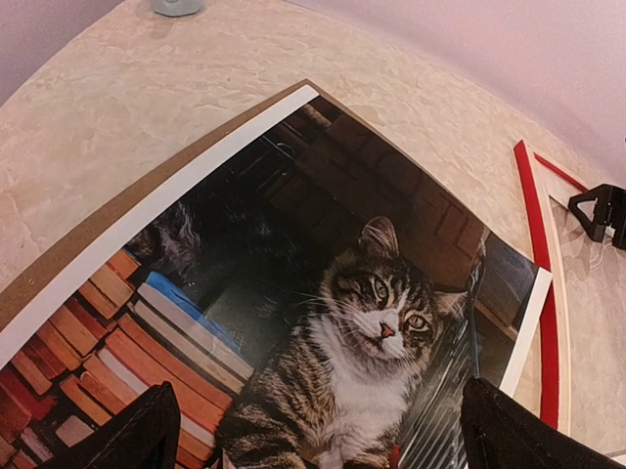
> Estimate the extra distance from the camera to the point at (x=409, y=223) compared with the point at (x=367, y=288). Report lengths in m.
Measured from the camera, the point at (x=409, y=223) sits behind the point at (x=367, y=288) by 0.038 m.
> Taking depth into account, what's the distance between the point at (x=451, y=207) and the point at (x=581, y=219)? Report lengths in m.
The real-world distance between the point at (x=451, y=207) and the point at (x=581, y=219) is approximately 0.204 m.
> Compute the depth of the point at (x=451, y=207) in camera coordinates. Report lengths in m.
Along the camera's viewing axis, the point at (x=451, y=207) is 0.287 m out.
